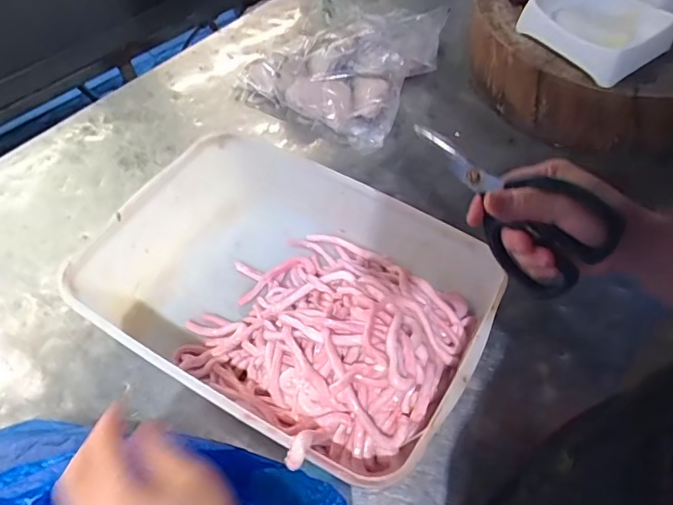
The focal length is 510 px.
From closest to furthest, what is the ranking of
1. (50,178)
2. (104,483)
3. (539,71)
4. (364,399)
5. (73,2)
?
(104,483), (364,399), (539,71), (50,178), (73,2)

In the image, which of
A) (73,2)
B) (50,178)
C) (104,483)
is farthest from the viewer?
(73,2)

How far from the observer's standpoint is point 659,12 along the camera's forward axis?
624 mm

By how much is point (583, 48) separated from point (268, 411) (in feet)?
1.799

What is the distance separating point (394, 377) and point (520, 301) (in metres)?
0.225

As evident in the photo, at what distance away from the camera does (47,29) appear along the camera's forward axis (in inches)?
51.34

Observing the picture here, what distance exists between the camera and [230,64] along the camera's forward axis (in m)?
0.805

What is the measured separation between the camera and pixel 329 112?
697 millimetres

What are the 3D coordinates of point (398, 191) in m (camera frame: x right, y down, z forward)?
(0.083, -0.079, 0.667)

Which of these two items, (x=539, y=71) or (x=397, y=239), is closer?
(x=397, y=239)

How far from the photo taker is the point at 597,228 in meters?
0.342

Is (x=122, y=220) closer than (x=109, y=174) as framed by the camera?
Yes

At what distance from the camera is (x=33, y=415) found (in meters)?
0.518

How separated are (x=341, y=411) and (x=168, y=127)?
49.9 cm

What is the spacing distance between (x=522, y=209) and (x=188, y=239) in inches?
15.65

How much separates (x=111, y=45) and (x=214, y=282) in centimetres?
99.9

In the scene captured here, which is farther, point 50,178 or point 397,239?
point 50,178

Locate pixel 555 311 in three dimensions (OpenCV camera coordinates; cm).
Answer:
(24.9, 6.7, 55.9)

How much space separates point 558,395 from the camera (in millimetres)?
502

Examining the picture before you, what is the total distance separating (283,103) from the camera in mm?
723

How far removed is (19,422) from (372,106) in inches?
21.47

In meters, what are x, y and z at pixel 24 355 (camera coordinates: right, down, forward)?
(-0.332, 0.110, 0.557)

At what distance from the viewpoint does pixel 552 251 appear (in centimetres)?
36.6
